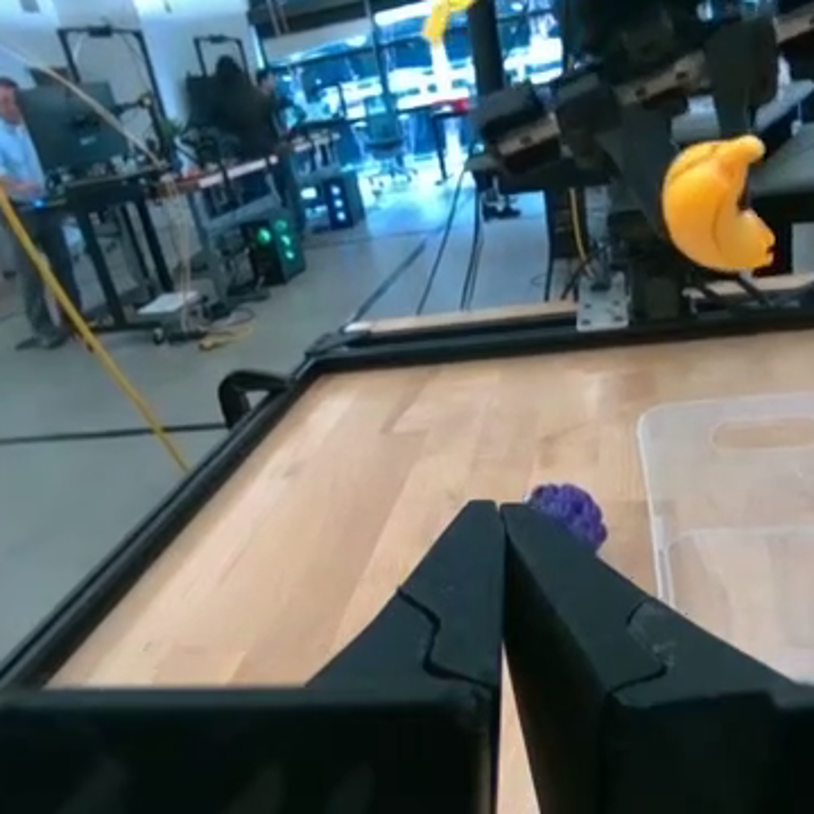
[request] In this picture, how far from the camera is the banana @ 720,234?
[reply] 0.311 m
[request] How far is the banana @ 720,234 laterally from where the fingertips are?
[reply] 0.109 m to the right
